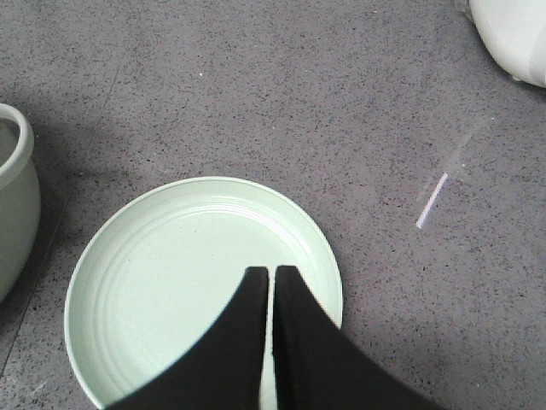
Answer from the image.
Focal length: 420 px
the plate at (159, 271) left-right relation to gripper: left
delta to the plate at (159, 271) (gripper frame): 0.087 m left, then 0.110 m down, then 0.193 m forward
